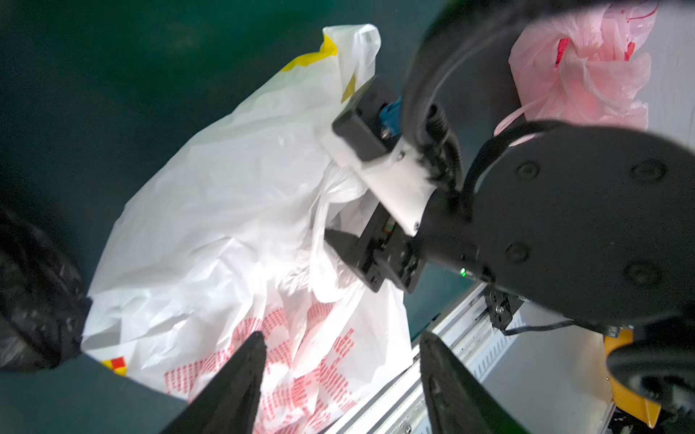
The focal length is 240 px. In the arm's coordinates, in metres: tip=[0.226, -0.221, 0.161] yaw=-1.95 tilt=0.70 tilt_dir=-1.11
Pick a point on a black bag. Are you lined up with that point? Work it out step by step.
Black bag: at (61, 300)
Where the gripper would land if it went straight down: (265, 274)
Offset right in the picture ≈ -0.129 m
Offset up in the picture ≈ 0.000 m
Picture right, in the arm's axes = (cos(yaw), sin(yaw)) = (cos(-1.95), sin(-1.95)) = (-0.370, -0.929)
Picture up, in the arm's axes = (-sin(yaw), cos(yaw)) = (0.929, -0.370)
Move = offset right * picture right + offset up * picture up = -0.129 * (-0.370, -0.929) + 0.000 * (0.929, -0.370) = (0.048, 0.120) m
Goal = tip + move = (0.226, -0.221) + (0.048, 0.120) = (0.274, -0.101) m
Length of the move = sqrt(0.048^2 + 0.120^2) = 0.129 m
Lined up (within 0.02 m)? 0.129 >= 0.02, so no
